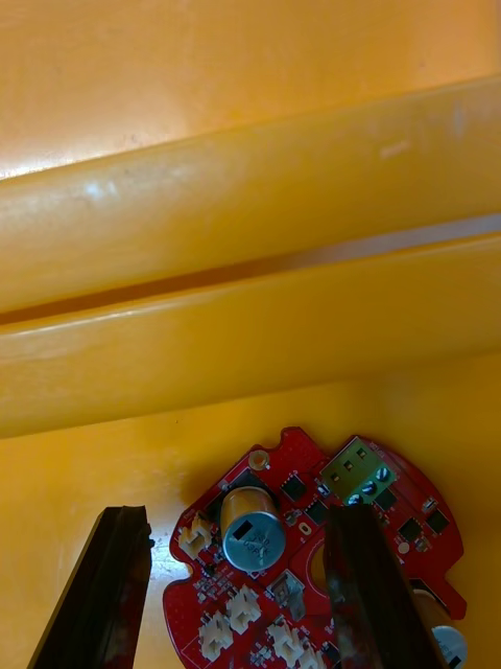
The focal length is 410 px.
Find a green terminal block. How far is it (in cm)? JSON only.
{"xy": [357, 473], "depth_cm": 11.2}
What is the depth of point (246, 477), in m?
0.118
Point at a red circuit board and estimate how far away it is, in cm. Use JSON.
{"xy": [211, 581], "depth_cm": 11.8}
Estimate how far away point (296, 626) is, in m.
0.121
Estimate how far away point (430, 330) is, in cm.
5.1
